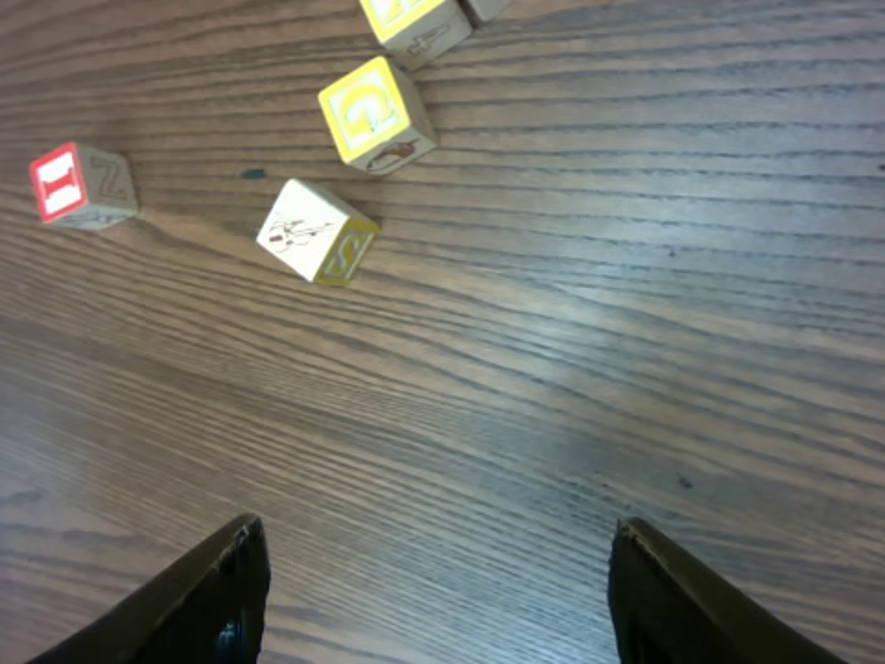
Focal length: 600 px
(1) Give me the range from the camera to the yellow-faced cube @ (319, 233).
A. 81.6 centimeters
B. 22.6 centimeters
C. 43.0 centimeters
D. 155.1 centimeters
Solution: B
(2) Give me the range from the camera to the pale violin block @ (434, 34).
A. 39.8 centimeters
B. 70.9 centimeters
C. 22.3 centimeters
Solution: C
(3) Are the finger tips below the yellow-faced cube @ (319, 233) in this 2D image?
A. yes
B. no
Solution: A
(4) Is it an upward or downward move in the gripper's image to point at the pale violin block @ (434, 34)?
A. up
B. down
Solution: A
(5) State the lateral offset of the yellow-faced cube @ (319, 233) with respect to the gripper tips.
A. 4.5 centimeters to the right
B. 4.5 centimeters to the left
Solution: B
